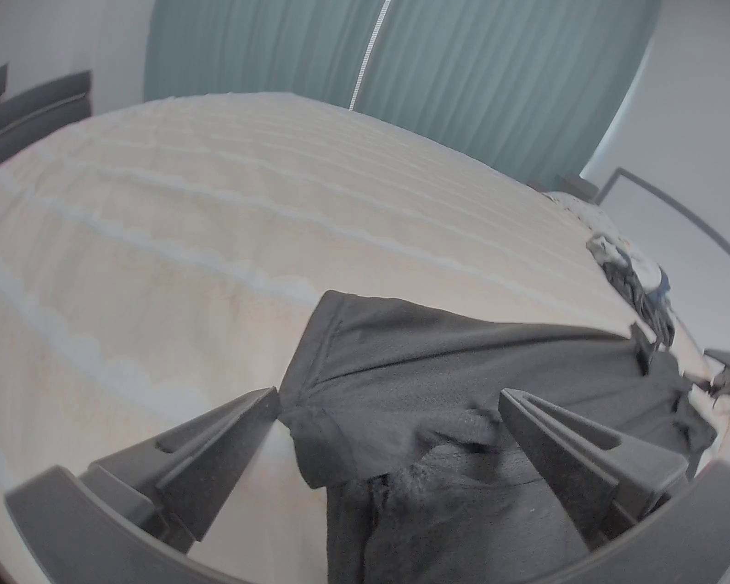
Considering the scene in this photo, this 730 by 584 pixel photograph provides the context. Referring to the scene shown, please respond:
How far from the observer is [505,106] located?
1076mm

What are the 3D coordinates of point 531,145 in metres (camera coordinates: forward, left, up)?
(1.219, -1.128, 0.999)

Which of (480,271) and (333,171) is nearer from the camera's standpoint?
(480,271)

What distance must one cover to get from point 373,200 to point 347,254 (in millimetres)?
107

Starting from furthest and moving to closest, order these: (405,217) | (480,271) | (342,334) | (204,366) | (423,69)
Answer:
(423,69), (405,217), (480,271), (342,334), (204,366)

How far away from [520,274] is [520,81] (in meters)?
1.622

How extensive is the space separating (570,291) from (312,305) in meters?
0.346

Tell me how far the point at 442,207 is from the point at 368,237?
0.164 m

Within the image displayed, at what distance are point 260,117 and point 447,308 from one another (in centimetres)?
51.5

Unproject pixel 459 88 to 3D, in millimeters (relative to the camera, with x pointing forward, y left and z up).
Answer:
(1055, -540, 1208)

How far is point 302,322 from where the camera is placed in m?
0.119

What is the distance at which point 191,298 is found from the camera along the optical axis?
0.108 m

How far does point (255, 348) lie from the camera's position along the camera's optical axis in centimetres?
10.3

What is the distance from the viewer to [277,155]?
0.261 m

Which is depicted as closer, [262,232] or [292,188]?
[262,232]

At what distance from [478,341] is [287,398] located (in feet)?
0.362

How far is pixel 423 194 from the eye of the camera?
312mm

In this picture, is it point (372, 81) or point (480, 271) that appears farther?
point (372, 81)

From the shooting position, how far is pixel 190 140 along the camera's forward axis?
23.7 centimetres

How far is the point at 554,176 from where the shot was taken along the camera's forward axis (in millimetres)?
1343

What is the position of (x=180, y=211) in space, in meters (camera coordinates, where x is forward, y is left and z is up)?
(0.146, 0.136, 0.056)

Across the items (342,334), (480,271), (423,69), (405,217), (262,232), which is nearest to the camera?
(342,334)

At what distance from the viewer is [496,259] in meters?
0.244
